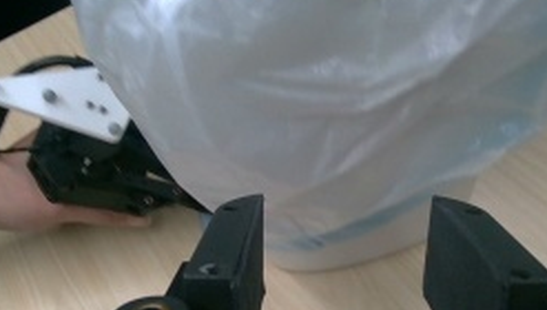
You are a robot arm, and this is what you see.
The point at column 36, row 198 nearer to the lens than the point at column 249, row 151? Answer yes or no. Answer: no
How far away from the viewer does the point at column 29, row 187 sit? Answer: roughly 32.9 centimeters
Tell me how far into the scene the point at column 280, row 153 sits, measured from the camera. Answer: roughly 19.4 centimeters
How far off is the point at column 249, row 151 from the point at column 29, row 187? Answer: roughly 20.7 centimeters
Give me the depth of the point at column 138, row 266. Answer: roughly 37.3 centimeters
